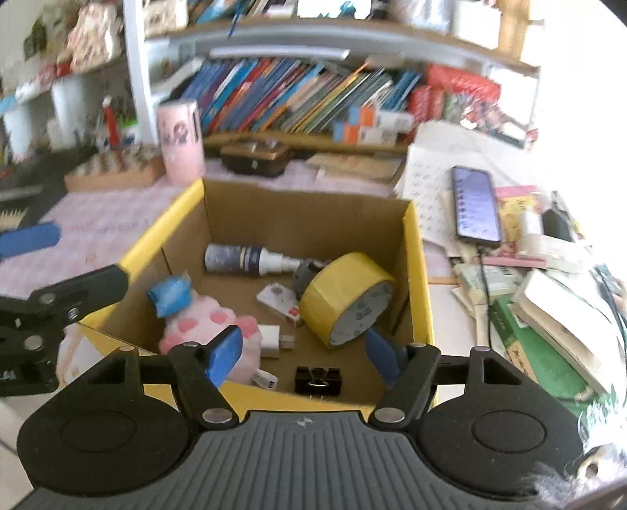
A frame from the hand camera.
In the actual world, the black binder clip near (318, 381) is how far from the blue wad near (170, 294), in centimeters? I'd say 14.8 centimeters.
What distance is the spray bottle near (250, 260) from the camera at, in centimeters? It's roughly 33.7 centimeters from the lens.
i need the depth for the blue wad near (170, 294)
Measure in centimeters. Roughly 22.6 centimeters from the viewpoint.
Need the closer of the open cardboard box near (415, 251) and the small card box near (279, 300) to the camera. The open cardboard box is in front.
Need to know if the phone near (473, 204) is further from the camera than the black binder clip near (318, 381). Yes.
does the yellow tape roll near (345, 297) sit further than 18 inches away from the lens No.
